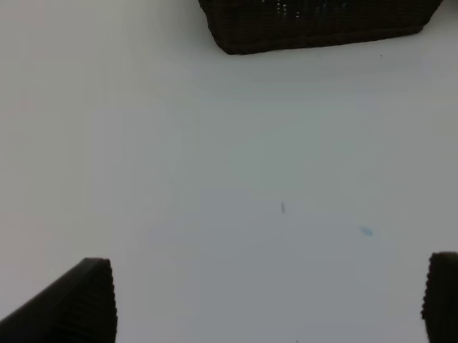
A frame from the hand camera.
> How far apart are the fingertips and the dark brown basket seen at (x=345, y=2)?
393 mm
